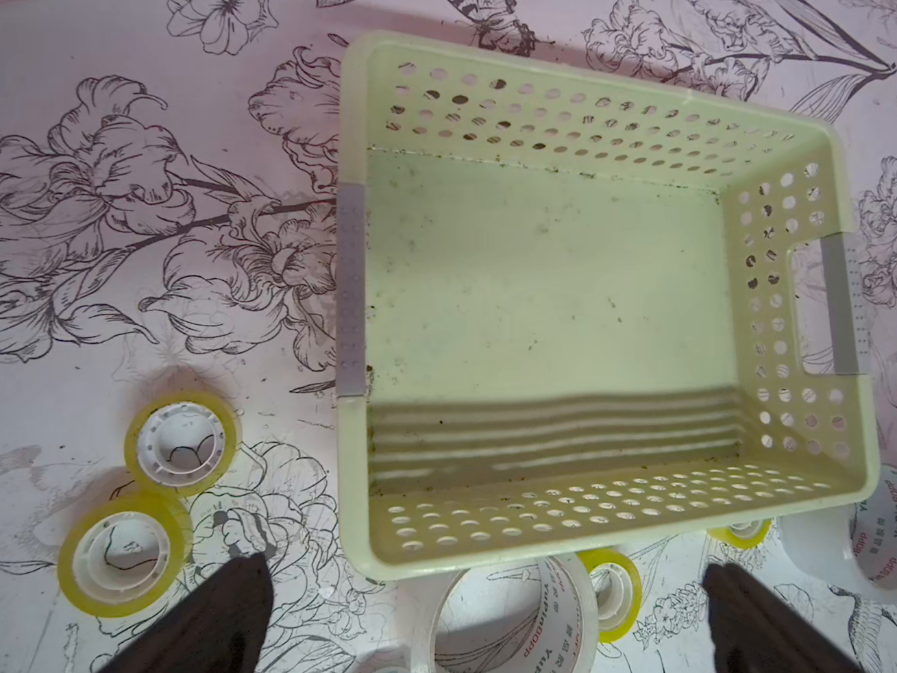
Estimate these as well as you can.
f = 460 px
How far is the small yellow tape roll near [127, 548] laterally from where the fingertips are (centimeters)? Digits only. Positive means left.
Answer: 16.9
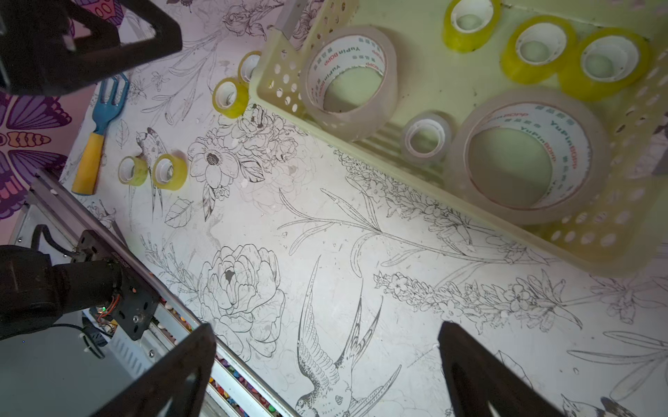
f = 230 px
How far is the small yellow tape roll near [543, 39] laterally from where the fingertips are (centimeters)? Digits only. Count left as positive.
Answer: -19.5
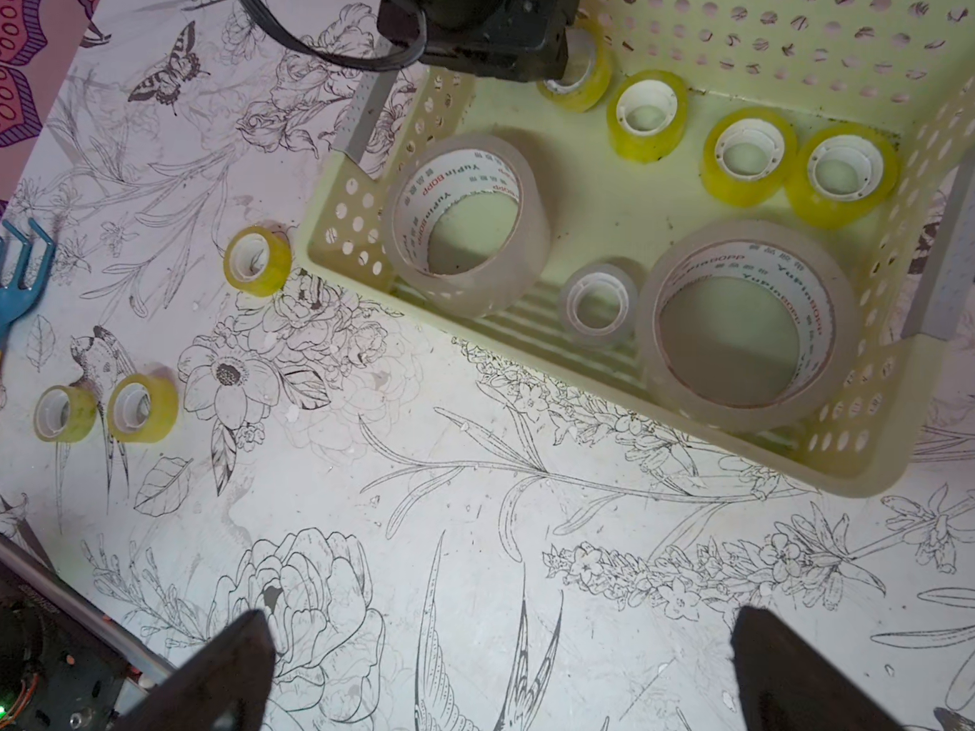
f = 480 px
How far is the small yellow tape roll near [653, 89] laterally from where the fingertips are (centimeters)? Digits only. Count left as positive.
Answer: -9.0
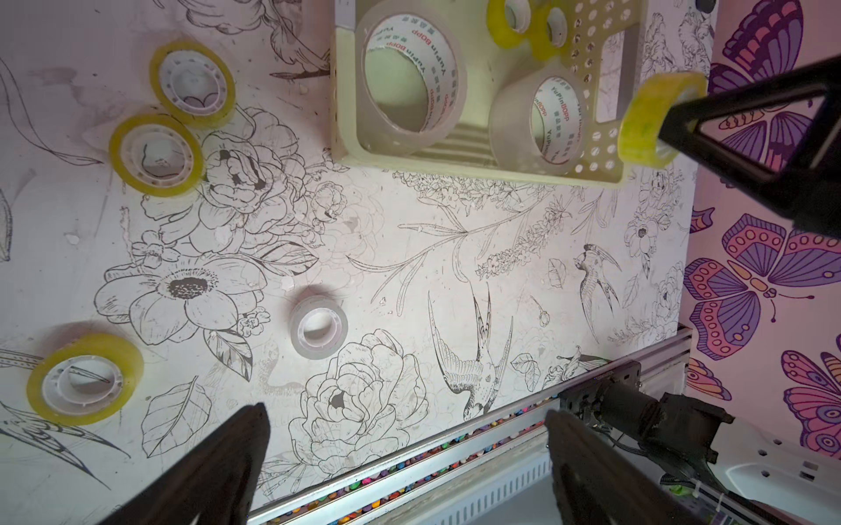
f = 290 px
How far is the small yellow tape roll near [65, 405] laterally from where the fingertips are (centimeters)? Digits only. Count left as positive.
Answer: 21.0
